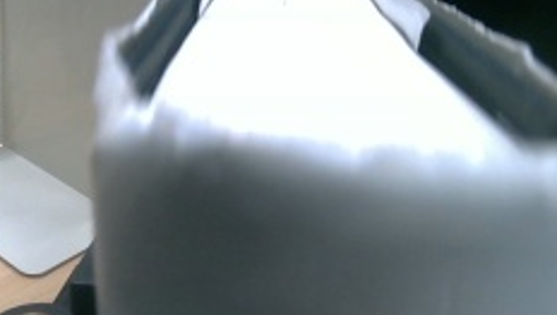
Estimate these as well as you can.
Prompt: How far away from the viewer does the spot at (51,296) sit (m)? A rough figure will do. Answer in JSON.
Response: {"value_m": 0.28}

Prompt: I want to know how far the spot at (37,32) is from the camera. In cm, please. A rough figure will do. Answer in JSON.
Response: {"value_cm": 34}

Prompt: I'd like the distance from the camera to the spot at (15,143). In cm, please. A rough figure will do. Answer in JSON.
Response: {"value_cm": 38}

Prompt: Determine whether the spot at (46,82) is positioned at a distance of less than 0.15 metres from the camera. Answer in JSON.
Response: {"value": false}

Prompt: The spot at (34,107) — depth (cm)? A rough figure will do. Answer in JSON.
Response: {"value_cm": 36}

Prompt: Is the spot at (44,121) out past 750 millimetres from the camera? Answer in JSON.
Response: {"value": false}

